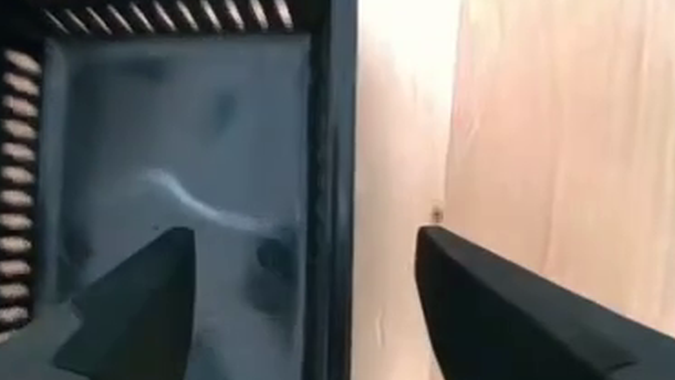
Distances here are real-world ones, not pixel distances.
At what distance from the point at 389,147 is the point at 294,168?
2.9 centimetres

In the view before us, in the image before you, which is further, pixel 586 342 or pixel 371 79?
pixel 371 79

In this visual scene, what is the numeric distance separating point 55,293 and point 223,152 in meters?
0.073

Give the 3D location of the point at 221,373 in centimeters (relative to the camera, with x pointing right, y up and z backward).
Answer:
(-3.6, -5.6, -18.0)

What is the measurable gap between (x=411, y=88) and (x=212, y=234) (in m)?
0.074

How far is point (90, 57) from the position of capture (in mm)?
185

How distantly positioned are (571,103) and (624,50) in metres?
0.020

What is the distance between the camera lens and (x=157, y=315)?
7.7cm

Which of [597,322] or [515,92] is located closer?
[597,322]

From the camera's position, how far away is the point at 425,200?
177mm

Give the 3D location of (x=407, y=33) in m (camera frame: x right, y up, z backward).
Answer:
(0.020, 0.046, -0.177)

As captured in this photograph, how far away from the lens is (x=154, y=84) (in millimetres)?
183

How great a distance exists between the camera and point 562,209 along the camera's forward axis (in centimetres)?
17.3

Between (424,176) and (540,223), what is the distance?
0.111ft

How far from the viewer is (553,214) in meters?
0.173

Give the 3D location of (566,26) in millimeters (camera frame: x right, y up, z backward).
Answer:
(63, 46, -173)

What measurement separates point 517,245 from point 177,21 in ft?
0.386

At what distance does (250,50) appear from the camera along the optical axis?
0.180 m

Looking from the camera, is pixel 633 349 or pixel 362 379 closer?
pixel 633 349

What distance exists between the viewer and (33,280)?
18.2 centimetres

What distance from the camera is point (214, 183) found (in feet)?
0.594
